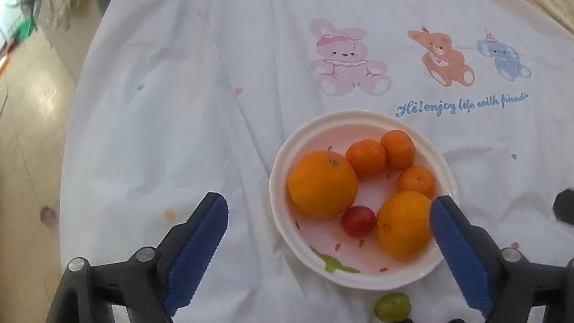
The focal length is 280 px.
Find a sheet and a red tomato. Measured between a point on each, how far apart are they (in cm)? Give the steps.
Sheet: pixel (210, 58), depth ≈ 34.1 cm
Red tomato: pixel (359, 220), depth ≈ 24.1 cm
Offset across the image ≈ 25.7 cm
Depth offset = 34.1 - 24.1 = 10.0 cm
Distance = √(offset across the image² + depth offset²) = √(25.7² + 10.0²) = 27.6 cm
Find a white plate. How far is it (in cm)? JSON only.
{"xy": [337, 131], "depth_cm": 31.1}
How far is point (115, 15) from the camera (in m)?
0.285
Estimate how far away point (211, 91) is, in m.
0.306
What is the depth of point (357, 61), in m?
0.399
